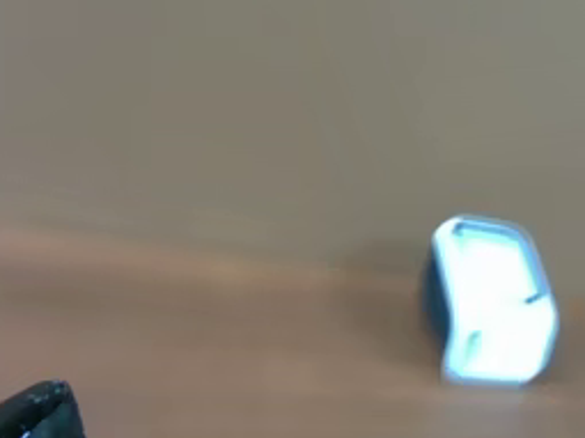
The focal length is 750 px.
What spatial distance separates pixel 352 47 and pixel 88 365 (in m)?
0.308

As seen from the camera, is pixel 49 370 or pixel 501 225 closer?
pixel 49 370

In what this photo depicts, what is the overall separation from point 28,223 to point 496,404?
0.402 metres

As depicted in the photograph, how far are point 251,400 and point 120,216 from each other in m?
0.217

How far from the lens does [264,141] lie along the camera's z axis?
2.116 feet

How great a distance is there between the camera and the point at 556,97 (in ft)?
2.151

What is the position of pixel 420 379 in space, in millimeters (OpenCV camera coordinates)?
(101, 126, 586)

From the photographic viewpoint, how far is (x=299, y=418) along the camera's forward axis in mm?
520

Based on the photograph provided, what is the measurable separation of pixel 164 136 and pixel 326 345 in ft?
0.701

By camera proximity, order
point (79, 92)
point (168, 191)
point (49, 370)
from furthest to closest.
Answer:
point (168, 191) → point (79, 92) → point (49, 370)

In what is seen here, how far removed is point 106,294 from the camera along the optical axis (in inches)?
23.70

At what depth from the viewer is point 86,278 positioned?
61.5 cm

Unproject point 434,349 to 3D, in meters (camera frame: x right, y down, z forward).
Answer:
(0.121, 0.111, 0.629)

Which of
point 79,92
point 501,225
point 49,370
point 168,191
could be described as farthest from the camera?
point 501,225

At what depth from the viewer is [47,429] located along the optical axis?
0.097 metres

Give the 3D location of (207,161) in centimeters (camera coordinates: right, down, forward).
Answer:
(-6.8, -4.9, 64.9)

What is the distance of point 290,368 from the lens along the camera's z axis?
56.6cm

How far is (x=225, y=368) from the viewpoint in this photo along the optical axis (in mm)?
552

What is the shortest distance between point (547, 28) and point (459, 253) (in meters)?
0.214

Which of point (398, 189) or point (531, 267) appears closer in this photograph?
point (531, 267)

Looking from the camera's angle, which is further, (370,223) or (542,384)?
(370,223)

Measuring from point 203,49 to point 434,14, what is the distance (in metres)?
0.190

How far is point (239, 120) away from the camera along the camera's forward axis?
63.4 cm
